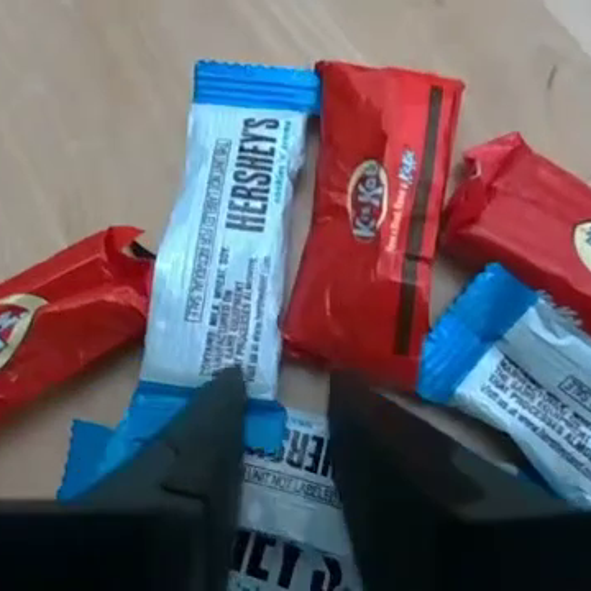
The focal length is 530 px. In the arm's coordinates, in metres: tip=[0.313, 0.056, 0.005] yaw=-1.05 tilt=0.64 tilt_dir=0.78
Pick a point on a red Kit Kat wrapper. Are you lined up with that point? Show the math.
Red Kit Kat wrapper: at (357, 317)
Spot straight below the gripper: (295, 391)
Offset right in the image ≈ 0.014 m
Offset up in the image ≈ 0.014 m
Image right, in the arm's axes = (cos(yaw), sin(yaw)) = (cos(-1.05), sin(-1.05)) = (0.498, -0.867)
Image up, in the arm's axes = (-sin(yaw), cos(yaw)) = (0.867, 0.498)
Move = offset right · image right + offset up · image up = 0.014 · (0.498, -0.867) + 0.014 · (0.867, 0.498) = (0.019, -0.005) m
Target = tip + move = (0.313, 0.056) + (0.019, -0.005) = (0.332, 0.051) m
Distance to move = √(0.019² + (-0.005)²) = 0.01965 m
Lined up (within 0.02 m)? 0.01965 < 0.02, so yes
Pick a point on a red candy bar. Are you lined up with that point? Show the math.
Red candy bar: at (17, 339)
Spot straight below the gripper: (295, 391)
Offset right in the image ≈ -0.059 m
Offset up in the image ≈ 0.010 m
Image right, in the arm's axes = (cos(yaw), sin(yaw)) = (cos(-1.05), sin(-1.05)) = (0.498, -0.867)
Image up, in the arm's axes = (-sin(yaw), cos(yaw)) = (0.867, 0.498)
Move = offset right · image right + offset up · image up = -0.059 · (0.498, -0.867) + 0.010 · (0.867, 0.498) = (-0.021, 0.056) m
Target = tip + move = (0.313, 0.056) + (-0.021, 0.056) = (0.292, 0.112) m
Distance to move = √((-0.021)² + 0.056²) = 0.060 m
Lined up (within 0.02 m)? 0.060 ≥ 0.02, so no
